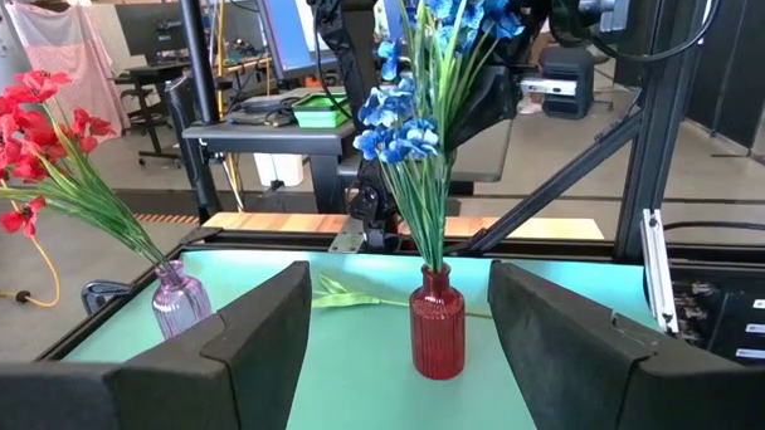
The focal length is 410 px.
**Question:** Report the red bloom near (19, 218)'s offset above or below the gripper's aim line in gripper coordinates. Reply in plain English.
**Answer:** The up/down offset of the red bloom near (19, 218) from the tool axis, in the gripper's frame, is 6.0 cm down.

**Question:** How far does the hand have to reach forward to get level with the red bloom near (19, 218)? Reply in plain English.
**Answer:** Counting only the direction the gripper points, the red bloom near (19, 218) is ahead of the jaw tips by 19.5 cm.

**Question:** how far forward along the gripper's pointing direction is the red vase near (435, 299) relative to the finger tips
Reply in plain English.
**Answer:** The along-axis distance from the fingertips to the red vase near (435, 299) works out to 26.6 cm.

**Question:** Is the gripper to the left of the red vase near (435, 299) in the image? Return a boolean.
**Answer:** True

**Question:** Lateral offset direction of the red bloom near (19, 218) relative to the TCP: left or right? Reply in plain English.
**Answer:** To center on the red bloom near (19, 218), the arm must translate left.

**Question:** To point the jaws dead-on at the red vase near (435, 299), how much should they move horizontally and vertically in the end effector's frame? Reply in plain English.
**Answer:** To line the gripper up with the red vase near (435, 299) in its own frame, it should move 6.1 cm right and 17.7 cm down.

